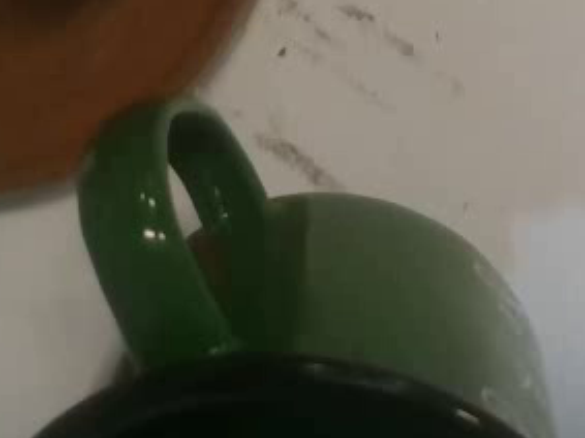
<question>I want to know how far pixel (563, 44) is from the camera. Roughly is fine.</question>
<answer>About 25 centimeters.</answer>
<question>I want to know how far pixel (515, 238) is from the camera. Roughly is fine.</question>
<answer>About 25 centimeters.</answer>
<question>I want to know how far pixel (490, 191) is from the camera. Roughly is fine.</question>
<answer>About 25 centimeters.</answer>
<question>I want to know how far pixel (96, 102) is from the camera. Roughly is fine.</question>
<answer>About 27 centimeters.</answer>
